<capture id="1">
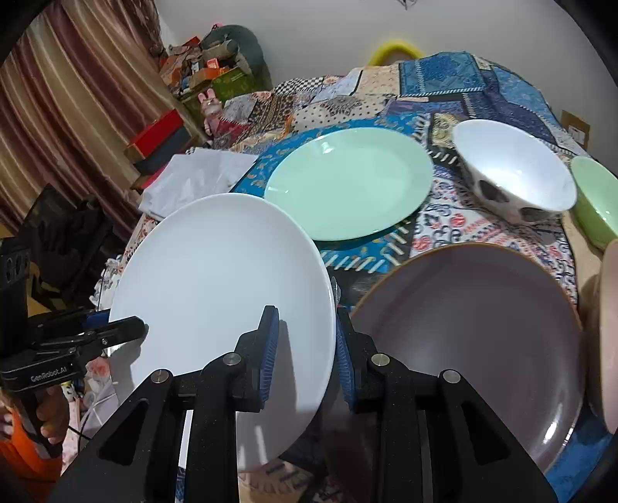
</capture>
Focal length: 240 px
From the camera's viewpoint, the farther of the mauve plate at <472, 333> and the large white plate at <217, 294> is the large white plate.
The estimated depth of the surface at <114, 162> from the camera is one hundred eight centimetres.
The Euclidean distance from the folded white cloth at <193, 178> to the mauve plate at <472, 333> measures seventy-six centimetres.
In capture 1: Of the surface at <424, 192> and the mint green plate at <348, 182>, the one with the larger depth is the mint green plate at <348, 182>.
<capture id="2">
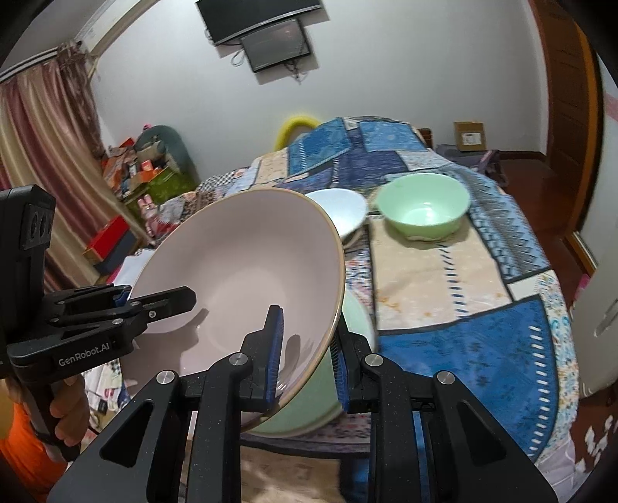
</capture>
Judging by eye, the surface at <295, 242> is fifteen centimetres from the camera.
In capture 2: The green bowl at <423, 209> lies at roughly thirty-six centimetres from the camera.
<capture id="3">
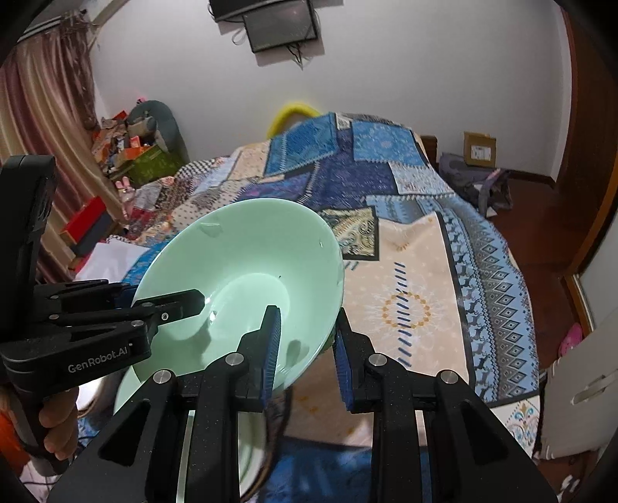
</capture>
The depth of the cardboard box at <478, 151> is ninety-six centimetres.
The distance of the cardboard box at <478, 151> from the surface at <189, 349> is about one hundred forty-nine centimetres.
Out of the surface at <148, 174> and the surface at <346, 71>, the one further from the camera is the surface at <148, 174>.
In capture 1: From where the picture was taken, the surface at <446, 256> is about fourteen centimetres away.
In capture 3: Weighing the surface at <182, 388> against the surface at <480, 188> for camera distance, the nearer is the surface at <182, 388>.
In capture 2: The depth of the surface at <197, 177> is one hundred eighty-one centimetres.
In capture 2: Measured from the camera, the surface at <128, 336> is ten centimetres away.
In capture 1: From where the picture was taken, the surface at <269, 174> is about thirty centimetres away.
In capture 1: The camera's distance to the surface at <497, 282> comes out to twelve centimetres.
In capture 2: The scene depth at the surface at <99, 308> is fourteen centimetres.
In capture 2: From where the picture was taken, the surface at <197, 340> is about sixteen centimetres away.
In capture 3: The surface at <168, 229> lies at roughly sixty-five centimetres from the camera.
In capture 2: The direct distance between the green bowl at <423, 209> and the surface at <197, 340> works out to thirty-seven centimetres.
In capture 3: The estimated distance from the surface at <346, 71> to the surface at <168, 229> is one hundred twenty-seven centimetres.
